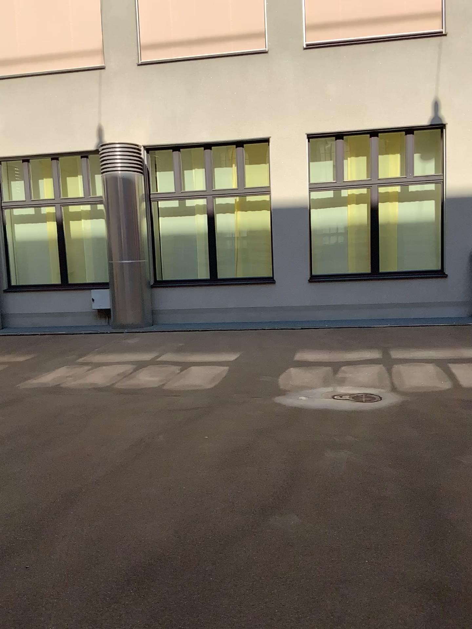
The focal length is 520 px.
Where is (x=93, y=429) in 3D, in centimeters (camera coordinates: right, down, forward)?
(-124, 102, 454)

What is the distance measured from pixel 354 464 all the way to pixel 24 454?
246 centimetres

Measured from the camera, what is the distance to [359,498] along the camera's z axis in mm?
3053

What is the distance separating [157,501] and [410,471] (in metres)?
1.63

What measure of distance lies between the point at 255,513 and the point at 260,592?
706mm

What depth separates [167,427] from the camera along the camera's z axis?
4.56 m

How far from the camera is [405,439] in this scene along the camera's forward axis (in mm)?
4012

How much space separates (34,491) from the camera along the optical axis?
131 inches

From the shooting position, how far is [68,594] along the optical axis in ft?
7.31

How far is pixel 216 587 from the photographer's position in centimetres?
224

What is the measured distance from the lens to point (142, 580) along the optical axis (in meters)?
2.32

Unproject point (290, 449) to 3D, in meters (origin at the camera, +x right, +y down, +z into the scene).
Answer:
(0.40, 1.03, 3.93)

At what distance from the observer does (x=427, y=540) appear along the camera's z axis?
2561mm

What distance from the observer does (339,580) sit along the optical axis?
2.27 metres

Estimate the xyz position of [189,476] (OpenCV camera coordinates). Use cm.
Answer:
(-31, 108, 345)
